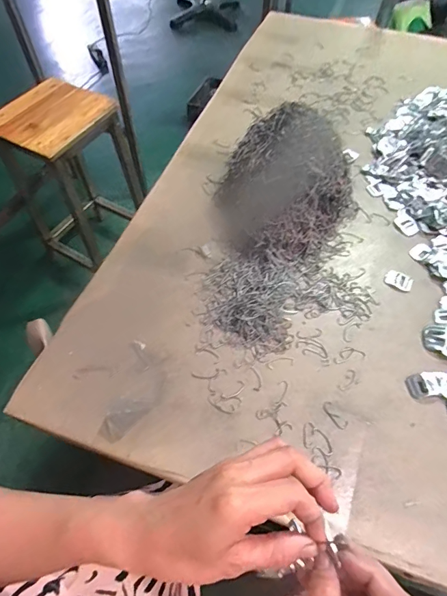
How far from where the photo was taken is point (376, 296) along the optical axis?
22.06 inches

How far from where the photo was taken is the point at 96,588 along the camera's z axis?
41.5 centimetres

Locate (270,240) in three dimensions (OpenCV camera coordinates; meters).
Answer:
(0.072, -0.089, 0.587)

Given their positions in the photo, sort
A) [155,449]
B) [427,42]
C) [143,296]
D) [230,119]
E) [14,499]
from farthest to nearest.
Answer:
[427,42] → [230,119] → [143,296] → [155,449] → [14,499]

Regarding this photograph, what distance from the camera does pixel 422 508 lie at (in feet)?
1.331

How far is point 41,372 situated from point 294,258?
0.391 meters

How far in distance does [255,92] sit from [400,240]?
1.647 ft

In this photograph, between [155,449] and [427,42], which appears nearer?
[155,449]

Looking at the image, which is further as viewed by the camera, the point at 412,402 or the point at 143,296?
the point at 143,296

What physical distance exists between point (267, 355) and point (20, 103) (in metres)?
1.131

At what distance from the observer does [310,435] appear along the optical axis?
450 mm

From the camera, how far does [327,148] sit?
22.97 inches

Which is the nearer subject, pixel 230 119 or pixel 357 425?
pixel 357 425

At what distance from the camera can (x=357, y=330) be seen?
1.736ft

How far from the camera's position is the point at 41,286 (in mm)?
1616

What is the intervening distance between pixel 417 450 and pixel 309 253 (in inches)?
11.96

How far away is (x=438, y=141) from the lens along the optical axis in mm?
692

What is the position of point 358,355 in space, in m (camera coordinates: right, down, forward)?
(0.180, 0.076, 0.507)

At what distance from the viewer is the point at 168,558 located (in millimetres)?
236

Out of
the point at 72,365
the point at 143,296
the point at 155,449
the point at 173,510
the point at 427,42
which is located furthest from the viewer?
the point at 427,42

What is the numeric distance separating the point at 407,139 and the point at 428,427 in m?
0.555

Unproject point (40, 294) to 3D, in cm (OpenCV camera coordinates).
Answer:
(-77.5, -1.3, 161.6)

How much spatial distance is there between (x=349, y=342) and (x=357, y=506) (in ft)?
0.654
